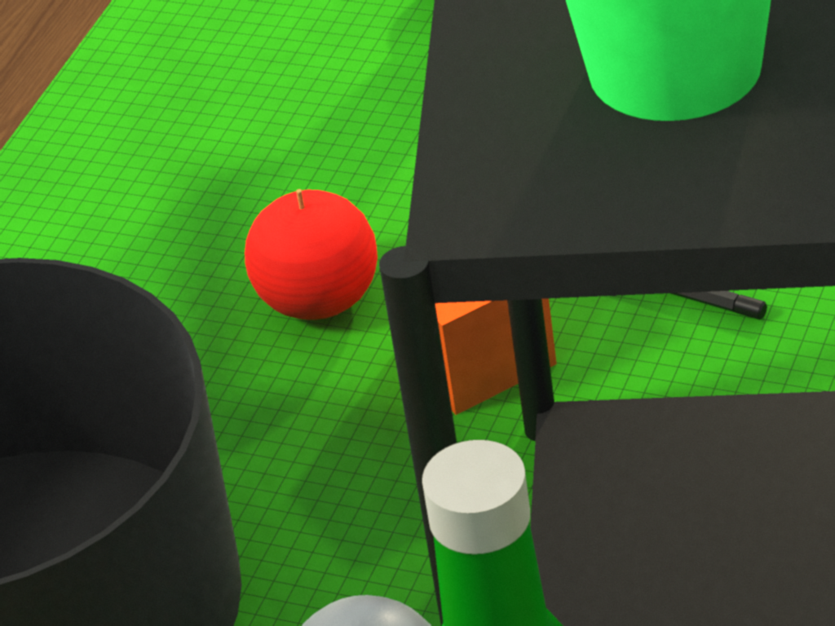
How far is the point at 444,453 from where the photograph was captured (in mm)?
833

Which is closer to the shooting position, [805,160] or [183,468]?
[805,160]

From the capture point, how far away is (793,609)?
115.0 centimetres

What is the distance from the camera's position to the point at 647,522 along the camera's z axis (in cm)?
119.6

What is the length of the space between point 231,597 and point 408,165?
31.0cm

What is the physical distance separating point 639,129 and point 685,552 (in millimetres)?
335

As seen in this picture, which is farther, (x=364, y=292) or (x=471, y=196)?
(x=364, y=292)

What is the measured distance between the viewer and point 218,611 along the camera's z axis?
118.2cm

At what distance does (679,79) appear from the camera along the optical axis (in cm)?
87.5

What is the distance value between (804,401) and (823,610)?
12.4 cm

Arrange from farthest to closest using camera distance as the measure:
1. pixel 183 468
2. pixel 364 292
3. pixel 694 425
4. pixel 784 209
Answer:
pixel 364 292 > pixel 694 425 > pixel 183 468 > pixel 784 209

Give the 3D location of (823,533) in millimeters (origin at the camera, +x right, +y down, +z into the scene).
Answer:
(169, 92, 1179)

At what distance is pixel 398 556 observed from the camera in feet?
4.01

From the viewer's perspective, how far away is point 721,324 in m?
1.31

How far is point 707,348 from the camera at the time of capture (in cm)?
129.8

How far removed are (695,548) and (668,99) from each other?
0.34m

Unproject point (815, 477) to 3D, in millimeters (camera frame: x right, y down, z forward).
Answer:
(169, 70, 1204)

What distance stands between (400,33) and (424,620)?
47.5 centimetres

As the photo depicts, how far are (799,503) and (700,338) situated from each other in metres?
0.13

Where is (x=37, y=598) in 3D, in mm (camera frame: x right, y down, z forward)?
(-146, 110, 1088)

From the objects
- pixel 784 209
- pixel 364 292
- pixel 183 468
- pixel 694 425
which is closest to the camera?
pixel 784 209

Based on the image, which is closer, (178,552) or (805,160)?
(805,160)

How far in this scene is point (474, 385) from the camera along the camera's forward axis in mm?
1282
